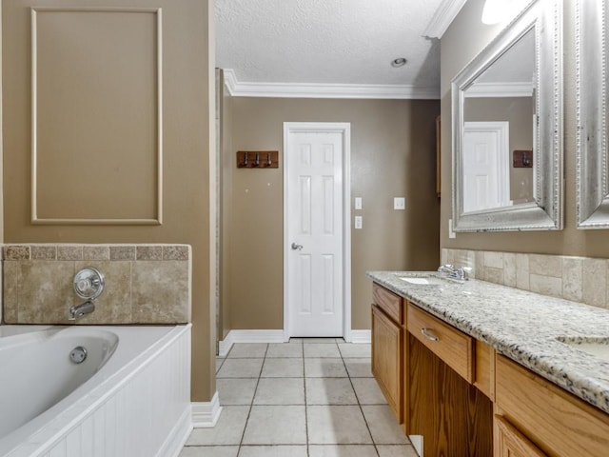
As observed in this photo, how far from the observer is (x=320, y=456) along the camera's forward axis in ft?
4.45

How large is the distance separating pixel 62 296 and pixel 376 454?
68.7 inches

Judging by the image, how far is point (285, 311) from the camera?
2.79m

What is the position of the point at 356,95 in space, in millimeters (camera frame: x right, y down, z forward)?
(497, -1271, 2830)

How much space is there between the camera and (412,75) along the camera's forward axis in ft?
8.61

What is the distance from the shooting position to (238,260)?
109 inches

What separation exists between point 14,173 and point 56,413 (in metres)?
1.44

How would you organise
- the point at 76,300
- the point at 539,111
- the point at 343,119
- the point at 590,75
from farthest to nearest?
the point at 343,119 → the point at 76,300 → the point at 539,111 → the point at 590,75

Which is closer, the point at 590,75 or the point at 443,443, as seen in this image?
the point at 590,75

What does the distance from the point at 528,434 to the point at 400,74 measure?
2.70 metres

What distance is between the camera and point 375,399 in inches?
71.8

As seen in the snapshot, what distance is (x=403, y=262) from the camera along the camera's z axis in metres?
2.83

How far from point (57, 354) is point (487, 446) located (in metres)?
1.95

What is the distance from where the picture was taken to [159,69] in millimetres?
1568

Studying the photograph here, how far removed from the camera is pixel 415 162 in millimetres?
2850

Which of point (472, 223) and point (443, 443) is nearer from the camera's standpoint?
point (443, 443)

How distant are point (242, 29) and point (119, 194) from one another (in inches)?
55.6

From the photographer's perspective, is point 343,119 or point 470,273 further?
point 343,119

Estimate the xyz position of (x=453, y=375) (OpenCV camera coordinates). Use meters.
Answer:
(0.65, 0.64, 1.29)

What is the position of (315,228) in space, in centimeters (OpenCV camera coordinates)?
(11, 0, 290)

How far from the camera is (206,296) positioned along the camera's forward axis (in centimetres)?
160

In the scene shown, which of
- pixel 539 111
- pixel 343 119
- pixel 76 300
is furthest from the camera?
pixel 343 119

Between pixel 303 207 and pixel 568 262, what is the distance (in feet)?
6.87
